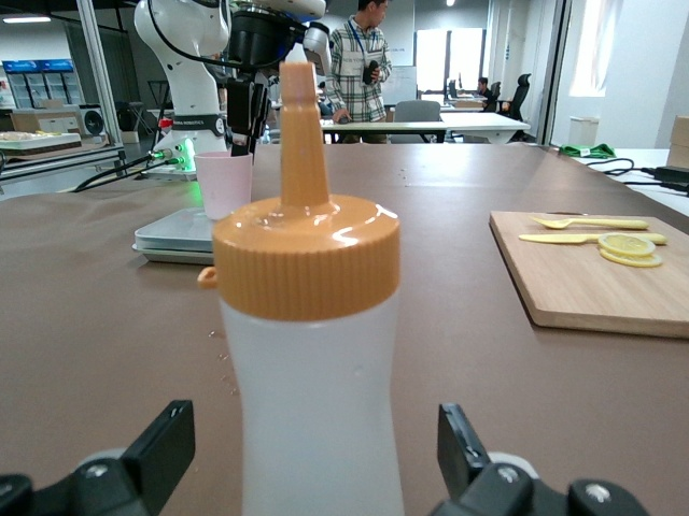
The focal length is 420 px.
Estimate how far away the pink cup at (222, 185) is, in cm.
51.7
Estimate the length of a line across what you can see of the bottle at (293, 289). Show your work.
Physical size ~ 4.8 cm
Edges: (219, 291), (397, 288)
Apparent size = sqrt((397 - 219)**2 + (291 - 288)**2) = 178 px
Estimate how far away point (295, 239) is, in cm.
9.8
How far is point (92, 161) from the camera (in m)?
1.720
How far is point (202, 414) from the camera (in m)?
0.271
